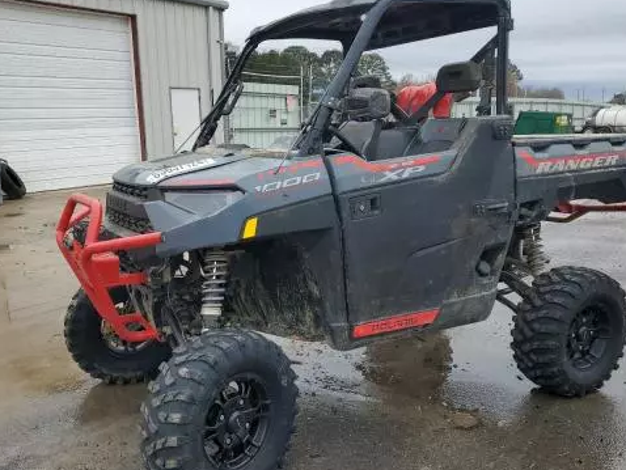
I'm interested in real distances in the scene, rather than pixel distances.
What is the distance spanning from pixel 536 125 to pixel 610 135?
39.2 feet

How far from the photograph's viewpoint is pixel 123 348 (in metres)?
4.59

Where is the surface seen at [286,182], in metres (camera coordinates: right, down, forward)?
(-0.12, -0.24, 3.23)

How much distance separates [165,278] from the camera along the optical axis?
3.44 metres

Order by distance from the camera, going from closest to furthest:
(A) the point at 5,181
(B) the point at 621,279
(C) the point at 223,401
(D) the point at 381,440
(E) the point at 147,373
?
(C) the point at 223,401
(D) the point at 381,440
(E) the point at 147,373
(B) the point at 621,279
(A) the point at 5,181

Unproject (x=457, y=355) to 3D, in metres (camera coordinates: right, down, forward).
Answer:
(1.07, 0.89, 5.13)

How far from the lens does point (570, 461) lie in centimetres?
353

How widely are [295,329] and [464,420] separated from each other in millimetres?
1157

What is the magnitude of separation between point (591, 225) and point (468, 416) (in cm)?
739

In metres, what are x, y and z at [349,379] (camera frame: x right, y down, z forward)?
(0.24, 0.97, 4.68)

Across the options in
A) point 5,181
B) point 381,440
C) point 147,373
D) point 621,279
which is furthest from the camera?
point 5,181

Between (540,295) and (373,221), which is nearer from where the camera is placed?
(373,221)

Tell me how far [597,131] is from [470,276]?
102 ft

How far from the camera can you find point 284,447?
10.8 ft

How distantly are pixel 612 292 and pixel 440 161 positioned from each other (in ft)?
5.02

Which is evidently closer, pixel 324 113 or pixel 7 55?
pixel 324 113

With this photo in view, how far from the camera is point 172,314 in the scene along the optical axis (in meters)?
3.66

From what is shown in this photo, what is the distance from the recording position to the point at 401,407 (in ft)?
13.8

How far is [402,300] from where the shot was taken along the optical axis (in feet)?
12.2

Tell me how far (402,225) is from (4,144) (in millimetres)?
11949

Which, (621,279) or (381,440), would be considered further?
(621,279)

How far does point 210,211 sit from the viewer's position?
122 inches

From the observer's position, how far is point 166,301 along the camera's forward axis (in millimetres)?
3620
